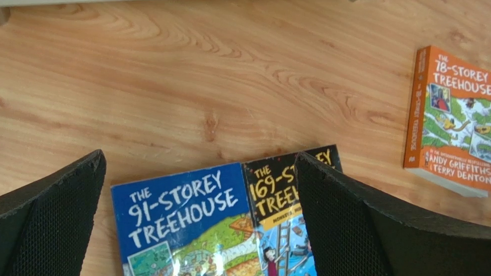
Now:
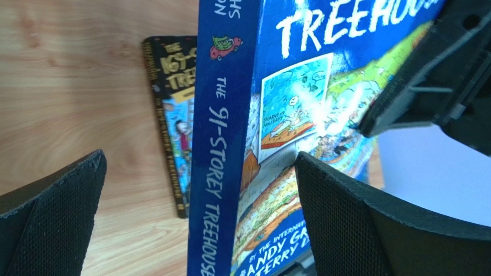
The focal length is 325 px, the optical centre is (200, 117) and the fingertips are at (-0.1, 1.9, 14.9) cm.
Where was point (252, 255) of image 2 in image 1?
out of view
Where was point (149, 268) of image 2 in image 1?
out of view
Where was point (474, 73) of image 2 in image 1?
out of view
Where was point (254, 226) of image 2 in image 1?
out of view
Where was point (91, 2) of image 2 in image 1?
[261, 111]
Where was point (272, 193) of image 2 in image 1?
out of view
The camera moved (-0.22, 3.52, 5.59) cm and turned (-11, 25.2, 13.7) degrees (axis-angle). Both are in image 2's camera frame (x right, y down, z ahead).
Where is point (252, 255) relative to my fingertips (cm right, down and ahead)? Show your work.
In image 1: out of view, so can't triangulate
Depth ~ 14.2 cm
Right of the camera = (x - centre x) * depth / focal length = (252 - 200) * 14.2 / 325 = 2.3 cm
Down from the camera = (y - centre y) * depth / focal length = (255 - 117) * 14.2 / 325 = 6.0 cm
From the fingertips = (right, down, depth) - fingertips = (2.3, 6.0, 14.2) - (-0.1, 1.9, 14.9) = (2.4, 4.1, -0.7) cm
Between the fingers? no
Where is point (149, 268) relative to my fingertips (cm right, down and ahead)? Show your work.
In image 1: out of view, so can't triangulate
Depth ~ 32.2 cm
Right of the camera ~ -5.2 cm
Down from the camera ~ 15.1 cm
From the fingertips = (right, down, depth) - fingertips = (-5.2, 15.1, 32.2) - (-0.1, 1.9, 14.9) = (-5.1, 13.2, 17.3) cm
Between the fingers? no
